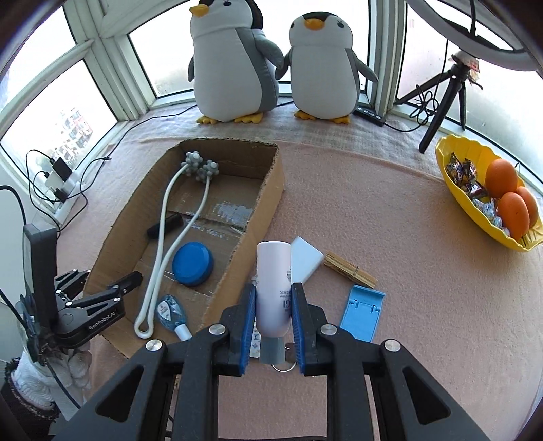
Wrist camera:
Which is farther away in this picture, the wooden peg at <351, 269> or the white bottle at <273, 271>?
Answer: The wooden peg
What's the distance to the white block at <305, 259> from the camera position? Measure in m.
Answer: 0.196m
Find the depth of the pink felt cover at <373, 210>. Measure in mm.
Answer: 235mm
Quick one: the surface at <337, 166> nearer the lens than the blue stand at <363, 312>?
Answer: No
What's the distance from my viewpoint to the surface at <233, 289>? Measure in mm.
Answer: 179mm
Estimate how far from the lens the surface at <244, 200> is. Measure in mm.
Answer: 257mm
